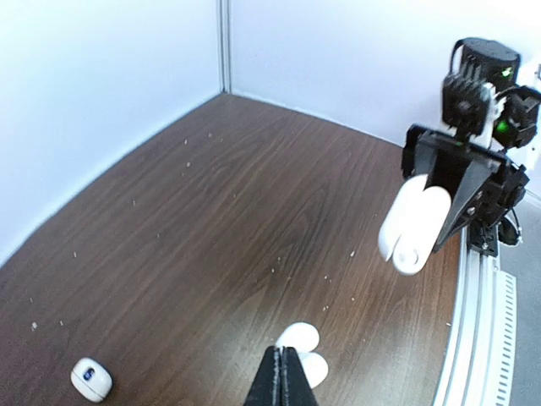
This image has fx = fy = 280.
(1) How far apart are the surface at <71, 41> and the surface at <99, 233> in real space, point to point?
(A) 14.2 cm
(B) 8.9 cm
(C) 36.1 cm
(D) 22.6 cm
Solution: (C)
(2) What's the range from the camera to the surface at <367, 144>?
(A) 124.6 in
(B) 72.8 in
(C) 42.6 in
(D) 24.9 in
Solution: (D)
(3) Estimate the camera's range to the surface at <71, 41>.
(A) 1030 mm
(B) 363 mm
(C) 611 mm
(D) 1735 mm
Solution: (B)
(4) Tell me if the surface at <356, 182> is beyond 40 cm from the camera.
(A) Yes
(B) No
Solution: (A)
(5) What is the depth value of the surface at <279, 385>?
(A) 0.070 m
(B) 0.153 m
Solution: (A)
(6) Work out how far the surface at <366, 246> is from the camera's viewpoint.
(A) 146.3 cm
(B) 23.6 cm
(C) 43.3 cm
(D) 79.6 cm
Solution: (C)
